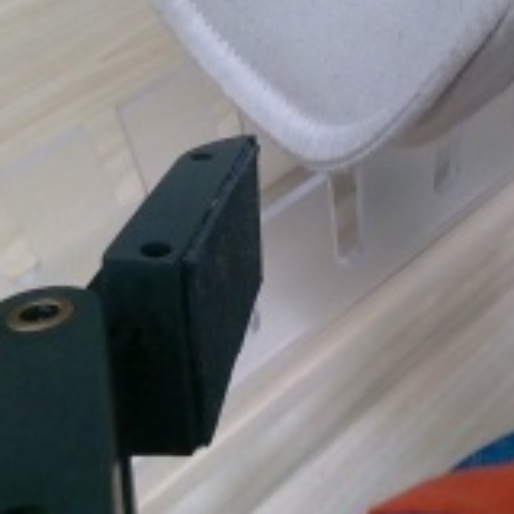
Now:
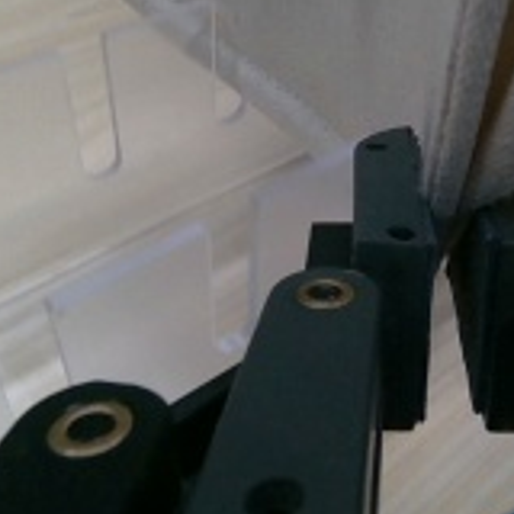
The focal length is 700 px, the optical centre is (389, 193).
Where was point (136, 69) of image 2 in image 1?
[147, 124]
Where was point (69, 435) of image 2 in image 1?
on the gripper
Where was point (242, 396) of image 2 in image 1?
on the gripper
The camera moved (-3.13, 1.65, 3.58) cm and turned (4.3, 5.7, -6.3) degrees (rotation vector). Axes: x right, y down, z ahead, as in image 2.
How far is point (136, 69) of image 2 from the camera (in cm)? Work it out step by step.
In image 1: (147, 124)
Lens distortion: small
Corrected for the turn = (147, 124) rotated by (-4.3, -5.7, 6.3) degrees = (74, 144)
Parallax in y = 144 − 69 = 75 px
Pixels from centre = 144 − 193 = -49 px
Depth = (focal length × move down − pixels from centre × move ahead) ÷ parallax = (700 × 1.65 − (-49) × 3.58) ÷ 75 = (1155 − (-175.42)) ÷ 75 = 1330.42 ÷ 75 = 17.7 cm
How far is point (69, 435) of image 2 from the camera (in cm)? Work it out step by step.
In image 1: it moves with the camera, so can't triangulate
Depth by eye ≈ 5.9 cm
